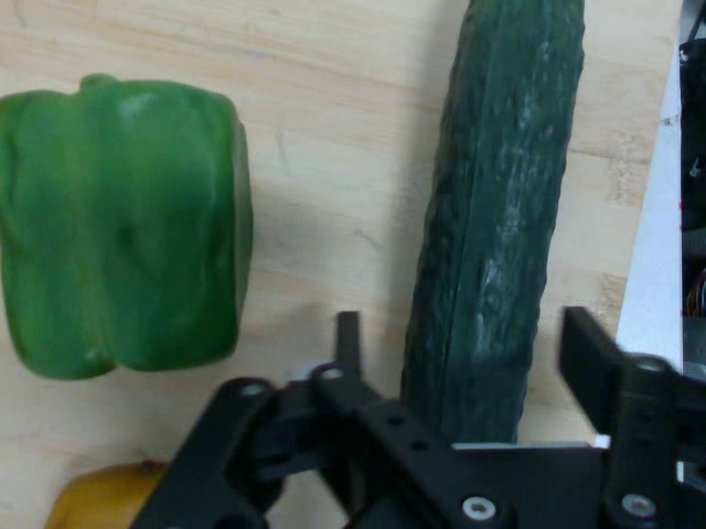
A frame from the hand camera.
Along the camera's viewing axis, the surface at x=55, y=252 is 167 mm out.
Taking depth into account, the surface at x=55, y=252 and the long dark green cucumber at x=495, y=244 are 116 mm apart.
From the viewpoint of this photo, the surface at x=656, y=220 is 242 mm away.
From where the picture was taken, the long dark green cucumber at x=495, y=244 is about 188 mm away.
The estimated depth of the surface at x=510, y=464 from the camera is 114 mm.
